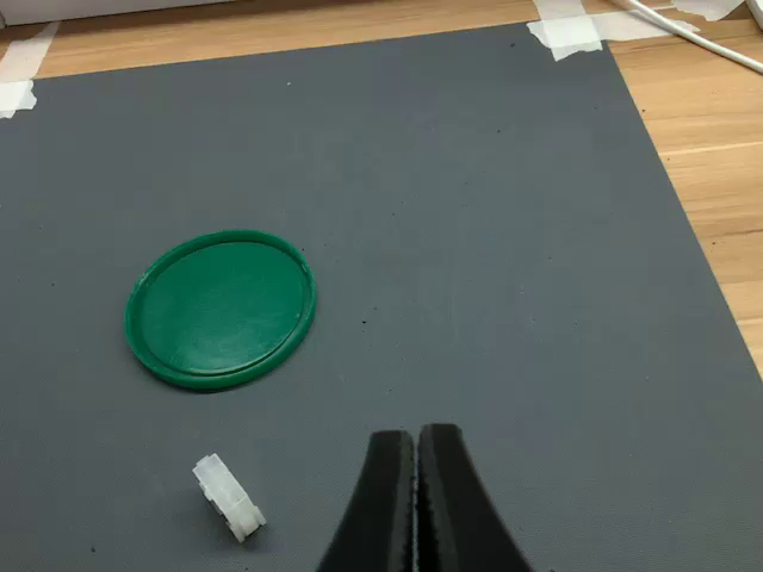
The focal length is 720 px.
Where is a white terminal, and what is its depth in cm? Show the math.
Location: (228, 496)
Endpoints: (200, 460), (253, 531)
Size in pixels = sqrt((253 - 200)**2 + (531 - 460)**2) = 89 px
Real size ~ 3.2 cm
Depth = focal length * real size / size in pixels = 720 * 3.2 / 89 = 25.9 cm
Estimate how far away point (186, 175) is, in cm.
39.6
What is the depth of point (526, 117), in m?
0.397
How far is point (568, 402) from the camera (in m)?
0.285
